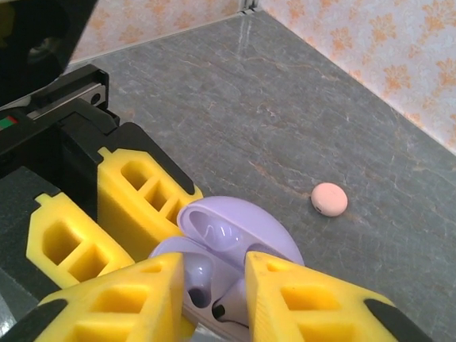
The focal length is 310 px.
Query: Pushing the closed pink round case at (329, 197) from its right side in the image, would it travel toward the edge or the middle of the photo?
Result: The middle
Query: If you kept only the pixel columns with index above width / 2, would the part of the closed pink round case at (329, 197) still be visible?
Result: Yes
